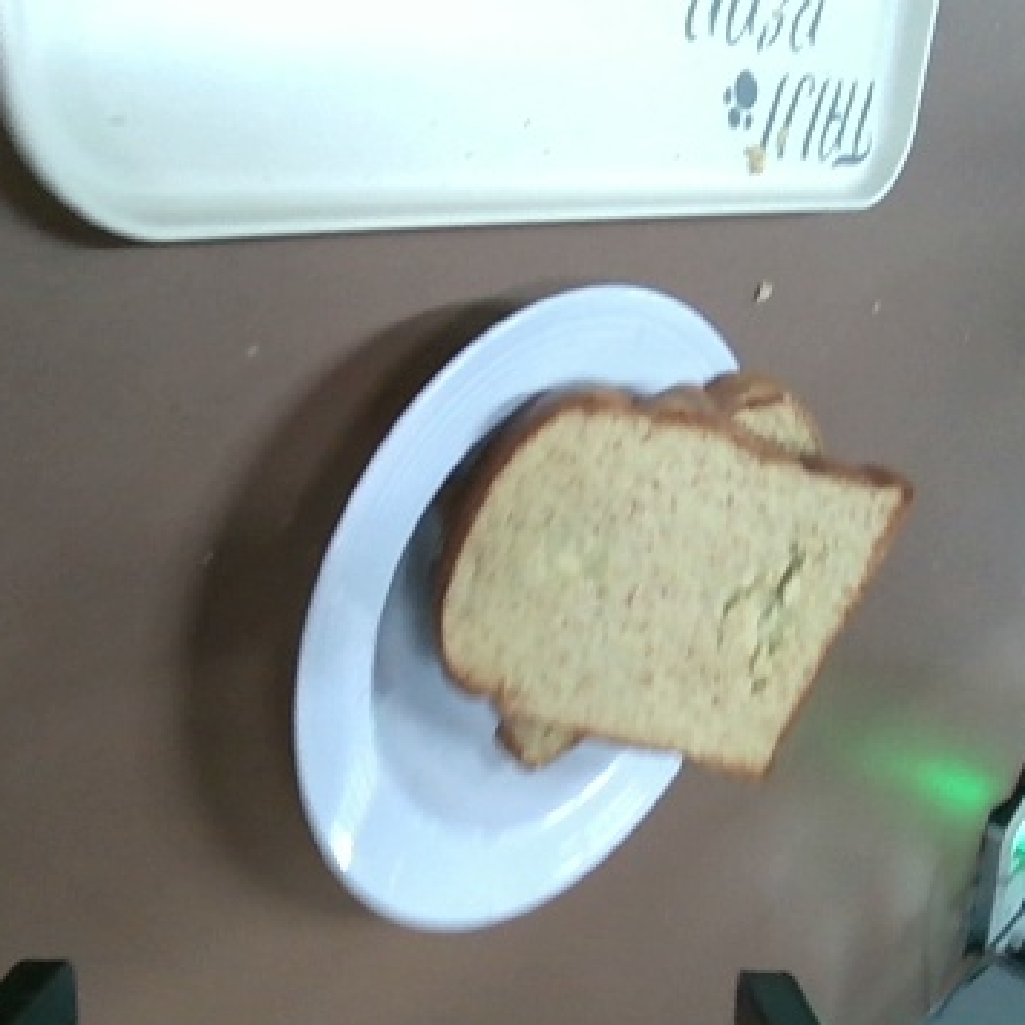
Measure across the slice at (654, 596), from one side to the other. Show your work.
Actual span ≈ 10.6 cm
Edge pixels: (610, 734), (711, 421)
Apparent span = √((711 − 610)² + (734 − 421)²) = 329 px
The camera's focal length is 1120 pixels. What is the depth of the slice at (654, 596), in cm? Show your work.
Distance = focal length × actual span ÷ apparent span = 1120 × 10.6 ÷ 329 = 36.1 cm
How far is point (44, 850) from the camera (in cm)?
29.9
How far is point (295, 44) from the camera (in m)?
0.27
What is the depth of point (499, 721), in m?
0.40
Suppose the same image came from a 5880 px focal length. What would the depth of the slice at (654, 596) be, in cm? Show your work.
Distance = focal length × actual span ÷ apparent span = 5880 × 10.6 ÷ 329 = 189.4 cm
